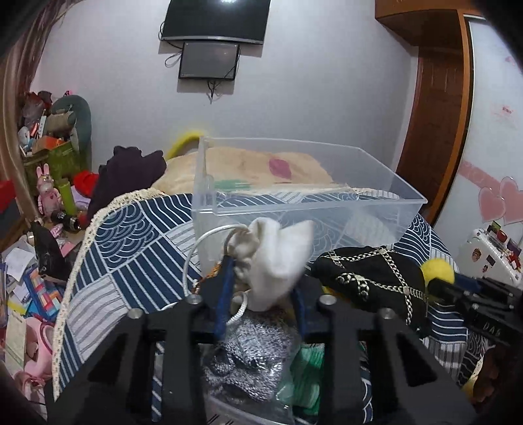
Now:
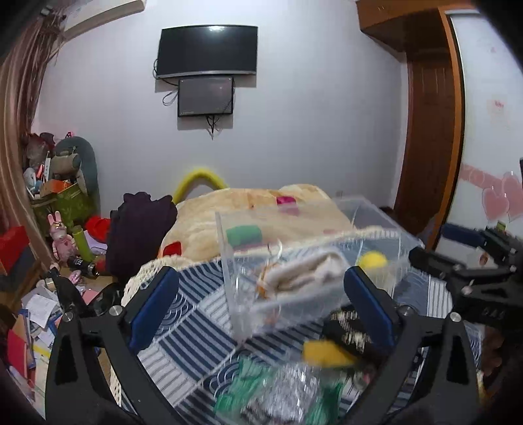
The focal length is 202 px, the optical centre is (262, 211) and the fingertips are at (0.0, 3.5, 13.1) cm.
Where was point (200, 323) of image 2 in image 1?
[164, 253]
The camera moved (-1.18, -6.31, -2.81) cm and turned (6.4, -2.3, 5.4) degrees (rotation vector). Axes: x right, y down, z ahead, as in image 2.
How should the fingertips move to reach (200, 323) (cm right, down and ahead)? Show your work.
Match in image 1: (164, 253)
Lens distortion: too large to triangulate
Depth by eye ≈ 20.5 cm
Right of the camera ≈ -7.4 cm
Down from the camera ≈ 13.4 cm
Offset = (right, down, depth) - fingertips = (-7.4, 13.4, 20.5) - (0.0, 3.5, 13.1) = (-7.4, 9.9, 7.4) cm
Would closing now pinch that exact spot? no
